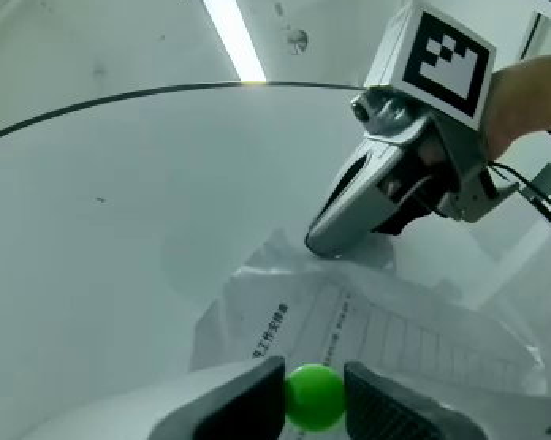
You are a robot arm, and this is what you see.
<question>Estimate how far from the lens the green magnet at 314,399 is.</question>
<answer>9 centimetres.</answer>
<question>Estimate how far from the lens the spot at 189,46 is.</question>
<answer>177 centimetres.</answer>
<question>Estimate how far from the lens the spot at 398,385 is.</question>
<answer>7 centimetres.</answer>
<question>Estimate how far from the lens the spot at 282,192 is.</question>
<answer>24 centimetres.</answer>
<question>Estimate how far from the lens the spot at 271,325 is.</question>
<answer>15 centimetres.</answer>
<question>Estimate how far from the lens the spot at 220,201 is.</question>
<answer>22 centimetres.</answer>
